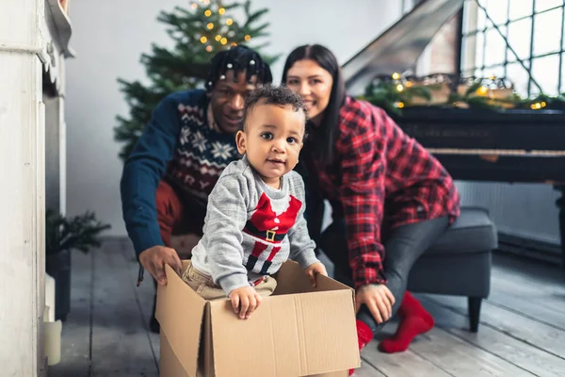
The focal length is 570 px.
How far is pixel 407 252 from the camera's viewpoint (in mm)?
1774

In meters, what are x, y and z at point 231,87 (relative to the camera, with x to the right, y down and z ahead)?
(-0.16, -0.31, 1.74)

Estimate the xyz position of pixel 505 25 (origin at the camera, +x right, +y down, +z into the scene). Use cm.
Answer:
(152, -111, 392)

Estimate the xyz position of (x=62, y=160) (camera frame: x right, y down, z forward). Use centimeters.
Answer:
(-87, -11, 226)

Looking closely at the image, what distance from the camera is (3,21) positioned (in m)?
1.11

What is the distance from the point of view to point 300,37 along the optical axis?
4.27m

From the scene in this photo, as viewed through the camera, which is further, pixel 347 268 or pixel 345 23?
pixel 345 23

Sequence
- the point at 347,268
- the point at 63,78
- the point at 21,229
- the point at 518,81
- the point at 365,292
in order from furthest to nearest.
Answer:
the point at 518,81, the point at 63,78, the point at 347,268, the point at 365,292, the point at 21,229

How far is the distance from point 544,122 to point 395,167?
98 centimetres

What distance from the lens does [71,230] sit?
80.8 inches

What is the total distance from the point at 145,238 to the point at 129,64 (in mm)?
2736

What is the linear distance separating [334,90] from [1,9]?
93 centimetres

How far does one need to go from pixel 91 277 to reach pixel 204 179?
1.31 meters

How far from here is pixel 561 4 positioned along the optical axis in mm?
3383

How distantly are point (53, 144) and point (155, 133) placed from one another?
21.6 inches

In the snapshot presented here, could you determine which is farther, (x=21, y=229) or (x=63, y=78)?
(x=63, y=78)

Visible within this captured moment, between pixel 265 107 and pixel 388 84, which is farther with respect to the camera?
pixel 388 84

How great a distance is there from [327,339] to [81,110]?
324 centimetres

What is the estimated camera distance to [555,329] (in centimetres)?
206

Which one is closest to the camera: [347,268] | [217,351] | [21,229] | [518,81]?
[217,351]

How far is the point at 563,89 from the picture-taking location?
338 cm

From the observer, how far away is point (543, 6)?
3.54 m

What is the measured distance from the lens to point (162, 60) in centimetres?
301
